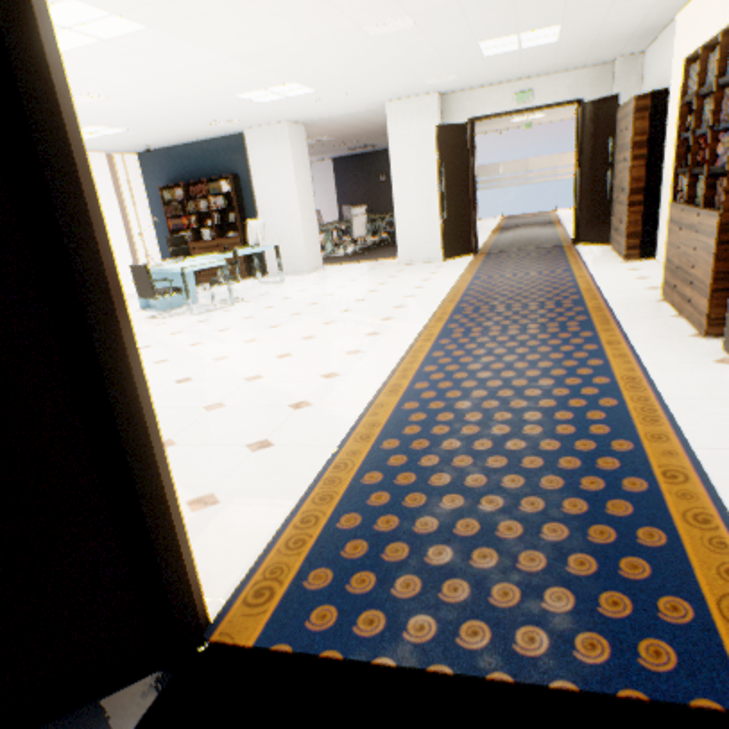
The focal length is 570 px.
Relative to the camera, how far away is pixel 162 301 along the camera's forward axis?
399 inches

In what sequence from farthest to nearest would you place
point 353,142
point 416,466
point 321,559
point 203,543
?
point 353,142
point 416,466
point 203,543
point 321,559

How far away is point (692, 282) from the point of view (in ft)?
17.2

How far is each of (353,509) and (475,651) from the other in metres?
1.07

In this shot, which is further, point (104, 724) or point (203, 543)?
point (203, 543)

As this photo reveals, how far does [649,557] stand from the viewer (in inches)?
84.7

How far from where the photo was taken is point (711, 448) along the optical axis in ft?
9.80

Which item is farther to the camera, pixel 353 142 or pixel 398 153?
pixel 353 142

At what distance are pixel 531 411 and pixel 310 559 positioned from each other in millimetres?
1952

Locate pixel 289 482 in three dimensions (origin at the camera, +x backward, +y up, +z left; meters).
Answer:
(-3.10, -0.67, 0.43)

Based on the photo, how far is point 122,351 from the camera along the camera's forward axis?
5.29ft

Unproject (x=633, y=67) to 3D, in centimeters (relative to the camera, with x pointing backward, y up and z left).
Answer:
(-1064, 486, -446)

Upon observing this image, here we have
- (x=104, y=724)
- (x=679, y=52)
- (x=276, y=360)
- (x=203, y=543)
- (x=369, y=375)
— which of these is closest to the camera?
(x=104, y=724)

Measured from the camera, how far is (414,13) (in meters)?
6.23

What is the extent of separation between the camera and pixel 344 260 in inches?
583

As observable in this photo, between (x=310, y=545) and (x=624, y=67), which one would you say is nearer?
(x=310, y=545)

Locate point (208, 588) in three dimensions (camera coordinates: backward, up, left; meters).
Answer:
(-2.23, -0.93, 0.65)

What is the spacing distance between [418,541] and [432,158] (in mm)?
10534

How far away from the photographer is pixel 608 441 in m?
3.17

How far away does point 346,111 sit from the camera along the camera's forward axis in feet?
40.1

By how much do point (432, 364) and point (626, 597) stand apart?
124 inches

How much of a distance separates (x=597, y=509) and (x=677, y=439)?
2.93 feet

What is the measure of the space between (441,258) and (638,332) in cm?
727
